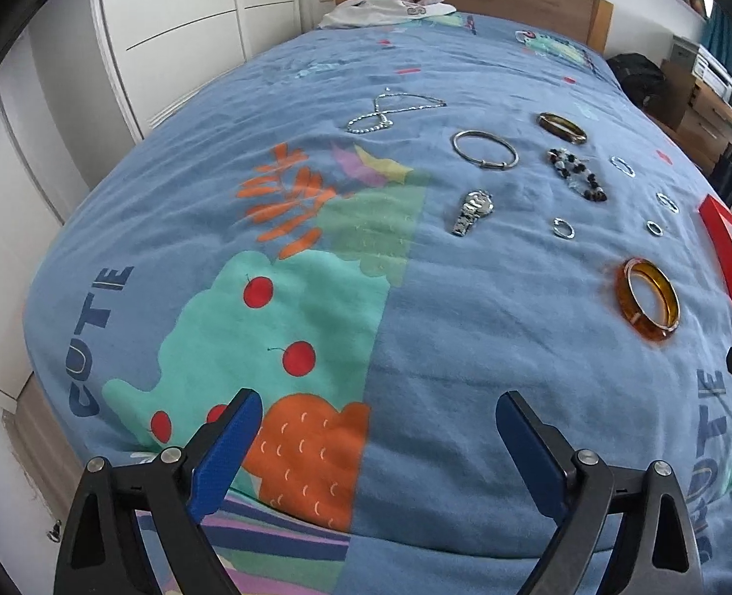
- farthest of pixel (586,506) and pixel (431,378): Pixel (431,378).
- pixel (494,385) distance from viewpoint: 148 mm.
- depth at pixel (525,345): 158 mm.
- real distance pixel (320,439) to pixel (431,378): 68 mm.
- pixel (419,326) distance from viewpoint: 169 mm.
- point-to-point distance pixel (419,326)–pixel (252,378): 103 mm.
